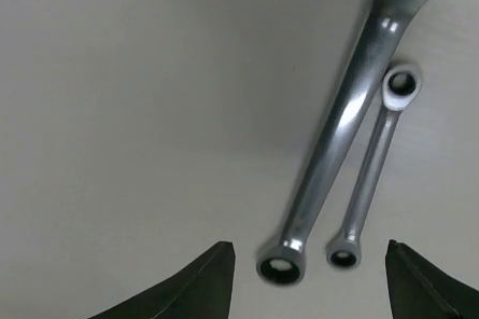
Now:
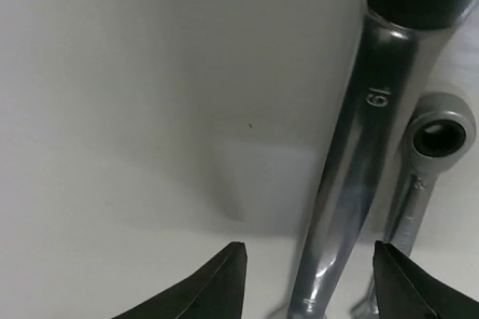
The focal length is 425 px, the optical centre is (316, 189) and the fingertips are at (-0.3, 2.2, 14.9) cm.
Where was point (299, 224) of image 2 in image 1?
[302, 151]
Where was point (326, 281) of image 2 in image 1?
[313, 212]
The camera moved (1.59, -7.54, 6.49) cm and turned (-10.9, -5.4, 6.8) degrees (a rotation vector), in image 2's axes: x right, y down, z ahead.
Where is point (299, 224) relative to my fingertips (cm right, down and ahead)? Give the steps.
Match in image 1: (302, 151)
Lens distortion: small
Corrected for the turn = (302, 151) rotated by (10.9, 5.4, -6.8) degrees = (333, 67)
Shift in y = 67 - 224 = -157 px
Pixels from centre = 67 - 189 = -122 px
Depth = (focal length * move down - pixels from centre * move ahead) / shift = (425 * (-7.54) - (-122) * 6.49) / (-157) = (-3204.5 - (-791.78)) / (-157) = -2412.72 / (-157) = 15.4 cm
Right of the camera = (x - centre x) * depth / focal length = (299 - 316) * 15.4 / 425 = -0.6 cm
Down from the camera = (y - centre y) * depth / focal length = (224 - 189) * 15.4 / 425 = 1.3 cm
Offset = (right, down, depth) - fingertips = (-0.6, 1.3, 15.4) - (-0.3, 2.2, 14.9) = (-0.3, -0.9, 0.5) cm
Between the fingers? maybe
